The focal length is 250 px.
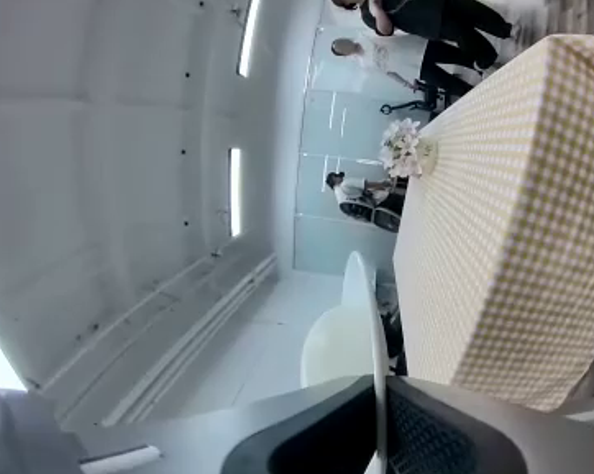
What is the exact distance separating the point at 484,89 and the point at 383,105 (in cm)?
352.3

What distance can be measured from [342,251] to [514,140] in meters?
4.361

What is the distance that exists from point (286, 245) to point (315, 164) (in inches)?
63.77

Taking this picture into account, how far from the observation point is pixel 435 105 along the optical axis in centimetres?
297.8

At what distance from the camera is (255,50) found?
4027 millimetres

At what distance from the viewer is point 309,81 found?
3903 mm

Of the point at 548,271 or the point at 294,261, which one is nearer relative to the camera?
the point at 548,271

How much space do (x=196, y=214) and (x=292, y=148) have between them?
1.900 m

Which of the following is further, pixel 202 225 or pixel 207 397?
pixel 202 225

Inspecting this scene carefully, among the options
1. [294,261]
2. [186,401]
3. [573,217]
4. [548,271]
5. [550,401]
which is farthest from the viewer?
[294,261]

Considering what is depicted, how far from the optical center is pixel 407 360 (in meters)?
0.672

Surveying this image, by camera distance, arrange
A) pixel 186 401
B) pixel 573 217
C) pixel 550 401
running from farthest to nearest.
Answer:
pixel 186 401
pixel 550 401
pixel 573 217

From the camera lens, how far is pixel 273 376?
2849 mm

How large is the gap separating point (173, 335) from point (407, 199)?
3386mm

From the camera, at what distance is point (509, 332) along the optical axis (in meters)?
0.273

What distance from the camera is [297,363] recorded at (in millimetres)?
2995

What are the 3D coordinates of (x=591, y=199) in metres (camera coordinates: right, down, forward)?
(0.387, -0.063, 0.180)

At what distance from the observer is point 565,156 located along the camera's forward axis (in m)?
0.186

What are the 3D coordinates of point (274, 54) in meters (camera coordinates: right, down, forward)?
(-0.568, -3.126, 3.971)

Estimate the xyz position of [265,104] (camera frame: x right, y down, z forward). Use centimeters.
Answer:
(-65.4, -229.9, 426.3)

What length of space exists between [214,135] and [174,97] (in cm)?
87.8

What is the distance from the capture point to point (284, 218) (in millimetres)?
4763
